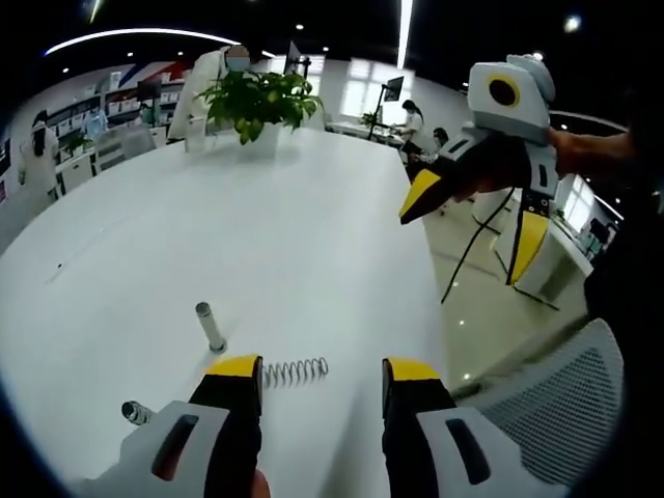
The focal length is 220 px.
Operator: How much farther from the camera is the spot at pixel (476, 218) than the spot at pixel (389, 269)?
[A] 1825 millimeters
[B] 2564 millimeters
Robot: [B]
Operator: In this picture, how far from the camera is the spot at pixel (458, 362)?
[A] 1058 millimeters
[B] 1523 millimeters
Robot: [A]
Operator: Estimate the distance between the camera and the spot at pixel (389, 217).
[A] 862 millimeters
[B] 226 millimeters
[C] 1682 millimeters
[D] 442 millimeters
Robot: [D]
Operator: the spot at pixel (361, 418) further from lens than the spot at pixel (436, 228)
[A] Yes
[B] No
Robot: [B]
